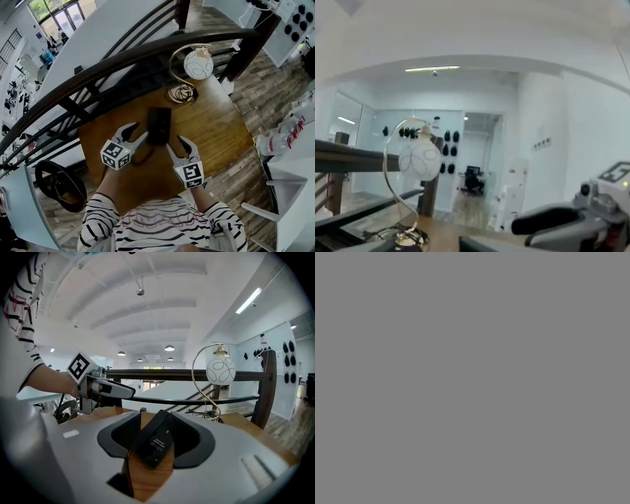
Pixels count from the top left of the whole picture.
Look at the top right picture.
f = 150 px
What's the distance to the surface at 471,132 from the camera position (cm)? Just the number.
533.9

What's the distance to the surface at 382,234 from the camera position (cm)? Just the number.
29.9

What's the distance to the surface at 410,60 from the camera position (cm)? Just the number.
167.7

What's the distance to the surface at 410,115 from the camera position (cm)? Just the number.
365.8

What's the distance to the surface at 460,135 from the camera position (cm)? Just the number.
351.5

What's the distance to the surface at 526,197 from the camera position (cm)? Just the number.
222.1

